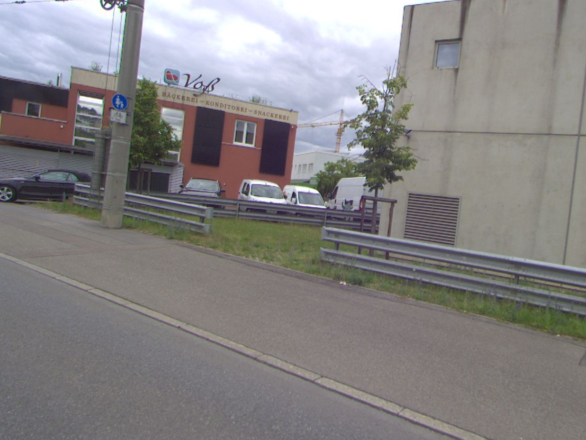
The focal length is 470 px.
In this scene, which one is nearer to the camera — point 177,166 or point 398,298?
point 398,298

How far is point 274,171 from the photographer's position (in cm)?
3198

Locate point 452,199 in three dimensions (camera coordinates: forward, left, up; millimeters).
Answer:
(12700, -4490, 559)

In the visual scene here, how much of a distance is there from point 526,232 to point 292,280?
6679 mm

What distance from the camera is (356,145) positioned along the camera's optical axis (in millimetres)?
11296

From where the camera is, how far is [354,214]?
72.0ft

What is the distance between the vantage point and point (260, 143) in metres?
31.7

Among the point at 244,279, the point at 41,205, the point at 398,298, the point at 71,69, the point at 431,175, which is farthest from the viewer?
the point at 71,69

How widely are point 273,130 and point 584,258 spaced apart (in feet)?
78.0

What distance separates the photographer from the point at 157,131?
18.4 meters

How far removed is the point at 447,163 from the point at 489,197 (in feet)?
4.95

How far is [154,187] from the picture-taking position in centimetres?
1982

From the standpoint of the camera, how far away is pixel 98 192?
45.5ft

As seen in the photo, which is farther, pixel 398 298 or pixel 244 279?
pixel 244 279

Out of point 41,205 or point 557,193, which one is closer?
point 557,193

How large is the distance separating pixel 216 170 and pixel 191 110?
3893 millimetres

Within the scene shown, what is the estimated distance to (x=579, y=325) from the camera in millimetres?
6424

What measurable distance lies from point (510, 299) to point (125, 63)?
11.4 meters

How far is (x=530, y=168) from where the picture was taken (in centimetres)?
1138

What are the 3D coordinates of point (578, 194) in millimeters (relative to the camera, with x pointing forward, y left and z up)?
(10681, -7022, 611)

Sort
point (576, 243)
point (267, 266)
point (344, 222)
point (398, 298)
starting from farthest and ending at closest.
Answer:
point (344, 222)
point (576, 243)
point (267, 266)
point (398, 298)

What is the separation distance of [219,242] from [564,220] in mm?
8741

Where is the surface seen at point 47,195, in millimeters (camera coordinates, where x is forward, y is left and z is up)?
(19426, 9304, 935)
